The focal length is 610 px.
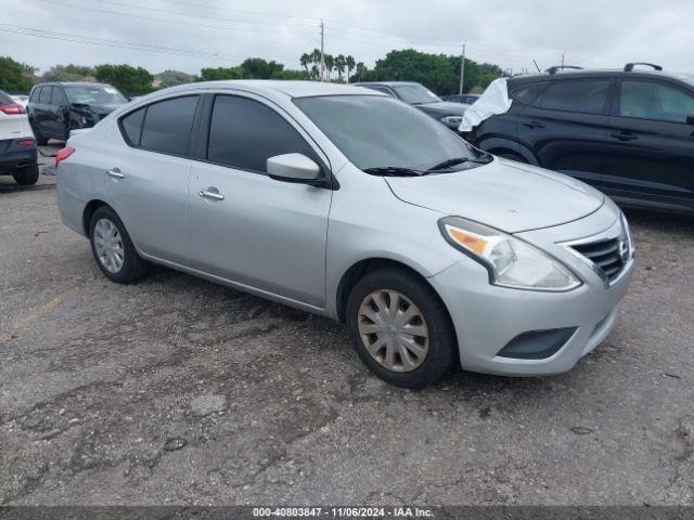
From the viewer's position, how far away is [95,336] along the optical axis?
404 centimetres

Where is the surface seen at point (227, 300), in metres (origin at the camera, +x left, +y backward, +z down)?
(0.91, -4.62, 0.31)

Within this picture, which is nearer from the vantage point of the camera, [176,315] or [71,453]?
[71,453]

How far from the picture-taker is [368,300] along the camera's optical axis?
3.27 meters

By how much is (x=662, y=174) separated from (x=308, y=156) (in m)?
4.28

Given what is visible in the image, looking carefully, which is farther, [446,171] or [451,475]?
[446,171]

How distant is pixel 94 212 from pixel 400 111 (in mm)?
2620

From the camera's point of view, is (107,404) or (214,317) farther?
(214,317)

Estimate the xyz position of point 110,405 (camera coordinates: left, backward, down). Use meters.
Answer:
(1.24, -3.18, 0.76)

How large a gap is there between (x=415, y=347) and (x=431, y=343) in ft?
0.37

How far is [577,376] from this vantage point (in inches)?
134

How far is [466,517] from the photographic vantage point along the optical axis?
239 centimetres

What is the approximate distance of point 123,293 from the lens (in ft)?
15.9

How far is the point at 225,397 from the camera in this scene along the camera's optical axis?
326 cm

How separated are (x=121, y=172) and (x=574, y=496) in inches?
147

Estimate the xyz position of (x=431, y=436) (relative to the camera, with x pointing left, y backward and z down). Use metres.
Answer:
(-0.40, -2.90, 0.84)

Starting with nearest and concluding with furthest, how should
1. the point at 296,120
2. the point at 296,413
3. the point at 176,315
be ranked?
the point at 296,413
the point at 296,120
the point at 176,315

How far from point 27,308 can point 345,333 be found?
2.46 meters

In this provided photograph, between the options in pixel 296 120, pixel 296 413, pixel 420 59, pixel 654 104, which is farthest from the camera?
pixel 420 59

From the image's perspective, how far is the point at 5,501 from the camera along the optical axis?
2.51m

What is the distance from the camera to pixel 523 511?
7.91 ft

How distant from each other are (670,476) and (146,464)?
228 centimetres

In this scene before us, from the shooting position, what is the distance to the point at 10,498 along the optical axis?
2521mm
